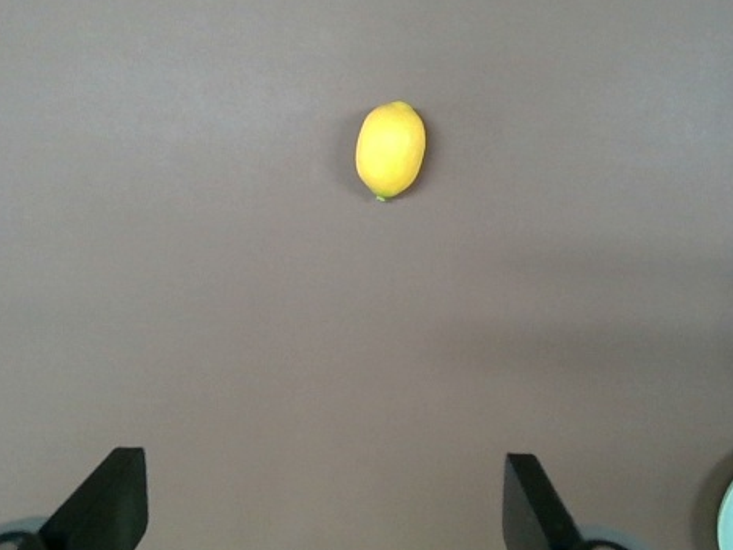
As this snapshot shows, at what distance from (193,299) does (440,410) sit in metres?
0.282

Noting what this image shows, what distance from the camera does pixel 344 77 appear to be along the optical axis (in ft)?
1.922

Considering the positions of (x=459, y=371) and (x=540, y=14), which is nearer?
(x=540, y=14)

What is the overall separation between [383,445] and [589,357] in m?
0.233

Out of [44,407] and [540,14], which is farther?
[44,407]

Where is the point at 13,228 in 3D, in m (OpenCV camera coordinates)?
(-0.369, -0.049, 0.629)

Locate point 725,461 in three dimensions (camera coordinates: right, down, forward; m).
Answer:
(0.375, 0.194, 0.638)

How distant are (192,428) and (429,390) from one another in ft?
0.846

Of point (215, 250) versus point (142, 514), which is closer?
point (142, 514)

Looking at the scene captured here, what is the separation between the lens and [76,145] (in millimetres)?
610

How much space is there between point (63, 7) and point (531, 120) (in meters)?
0.473

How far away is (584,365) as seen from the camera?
0.627m

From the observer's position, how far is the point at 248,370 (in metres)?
0.645

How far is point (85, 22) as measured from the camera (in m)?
0.587

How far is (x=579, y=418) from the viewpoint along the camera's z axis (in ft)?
2.091

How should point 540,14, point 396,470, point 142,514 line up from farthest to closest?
1. point 396,470
2. point 540,14
3. point 142,514

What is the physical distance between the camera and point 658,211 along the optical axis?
596 millimetres

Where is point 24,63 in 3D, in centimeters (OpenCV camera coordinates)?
(-34.4, -21.2, 59.7)

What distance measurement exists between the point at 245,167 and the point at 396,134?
0.537 ft

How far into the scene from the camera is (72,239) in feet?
2.061

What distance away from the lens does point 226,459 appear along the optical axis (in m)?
0.665

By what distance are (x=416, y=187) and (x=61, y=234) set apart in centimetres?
37.0

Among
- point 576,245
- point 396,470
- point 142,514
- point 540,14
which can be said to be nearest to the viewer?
point 142,514
